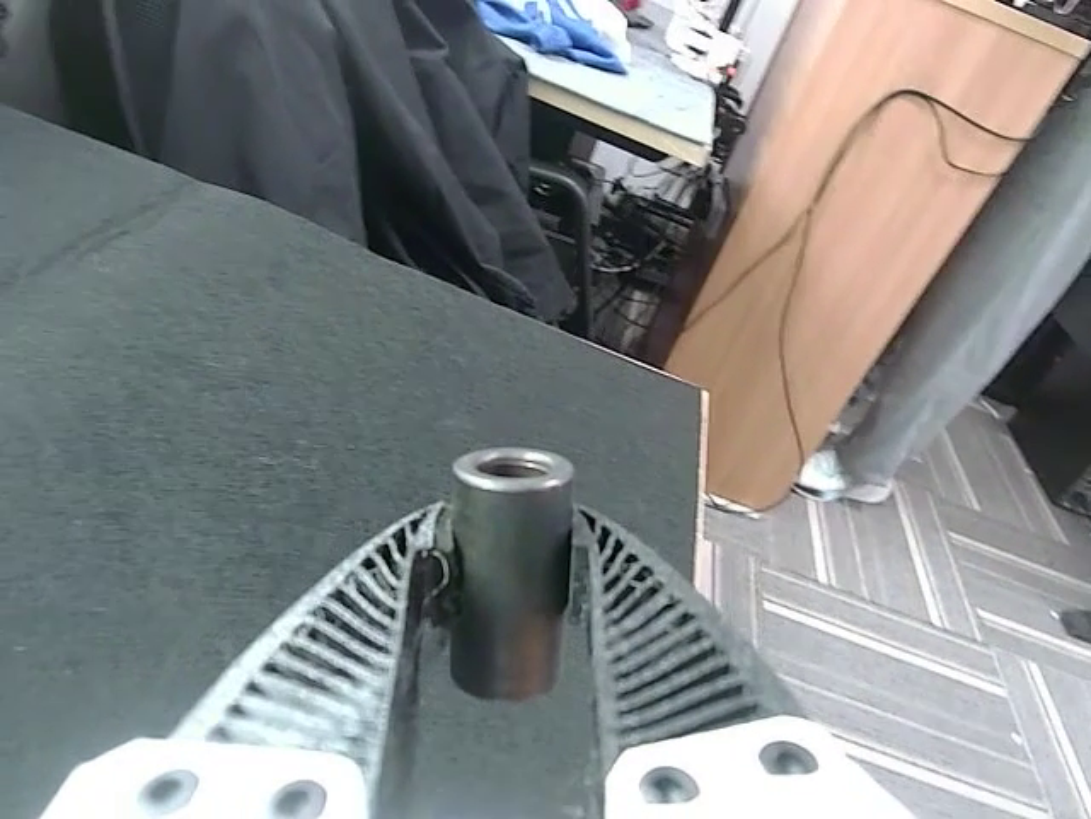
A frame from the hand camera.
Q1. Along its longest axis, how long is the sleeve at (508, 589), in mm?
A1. 42 mm

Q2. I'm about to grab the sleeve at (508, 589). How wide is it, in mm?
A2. 20 mm

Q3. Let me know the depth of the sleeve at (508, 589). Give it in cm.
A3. 12.4 cm

